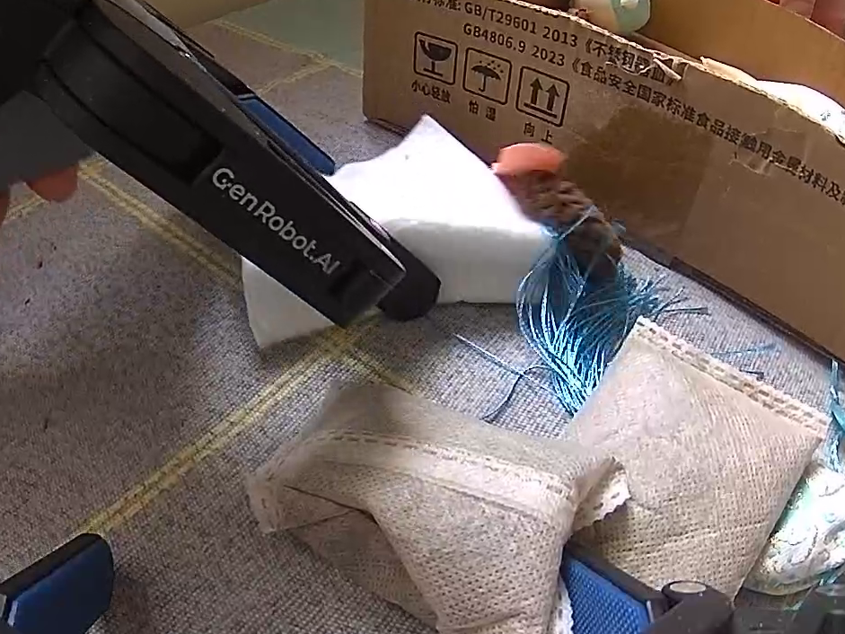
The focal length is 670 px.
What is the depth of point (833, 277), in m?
0.181
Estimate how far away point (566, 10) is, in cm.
38.1
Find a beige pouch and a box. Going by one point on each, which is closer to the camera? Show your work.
Beige pouch: pixel (450, 513), depth ≈ 13.3 cm
Box: pixel (719, 177), depth ≈ 19.4 cm
Compare the depths: 13.3 < 19.4
Closer to the camera: beige pouch
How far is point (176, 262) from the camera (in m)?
0.228
